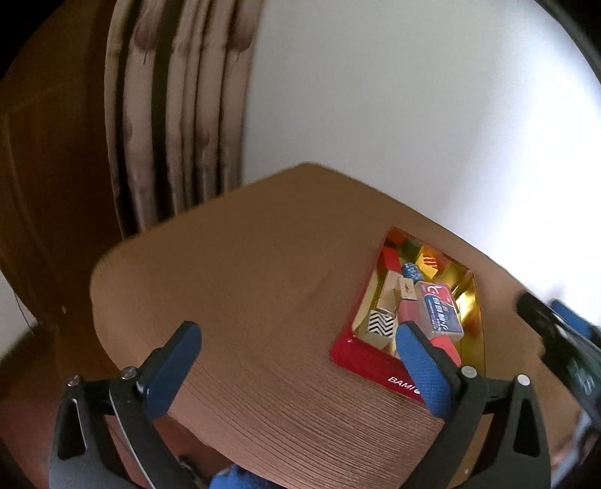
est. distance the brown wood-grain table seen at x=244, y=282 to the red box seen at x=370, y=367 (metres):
0.18
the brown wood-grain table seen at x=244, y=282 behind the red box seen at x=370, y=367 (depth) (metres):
0.08
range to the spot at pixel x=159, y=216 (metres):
0.69
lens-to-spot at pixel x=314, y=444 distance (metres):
0.16
